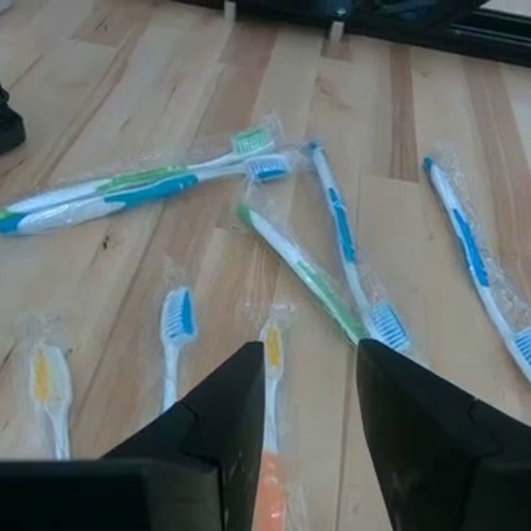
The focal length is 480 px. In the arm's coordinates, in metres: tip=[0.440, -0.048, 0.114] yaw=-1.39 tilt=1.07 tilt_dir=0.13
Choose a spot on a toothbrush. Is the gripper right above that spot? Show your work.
Toothbrush: pixel (528, 348)
Spot straight below the gripper: (266, 504)
Gap right in the picture ≈ 0.136 m
Gap up in the picture ≈ 0.076 m
Picture right, in the arm's axes = (cos(yaw), sin(yaw)) = (cos(-1.39), sin(-1.39)) = (0.180, -0.984)
Picture up, in the arm's axes = (-sin(yaw), cos(yaw)) = (0.984, 0.180)
Move = gap right × picture right + gap up × picture up = 0.136 × (0.180, -0.984) + 0.076 × (0.984, 0.180) = (0.099, -0.120) m
Goal = tip + move = (0.440, -0.048) + (0.099, -0.120) = (0.539, -0.168) m
Length of the move = √(0.099² + (-0.120)²) = 0.156 m
Lined up (within 0.02 m)? 0.156 ≥ 0.02, so no
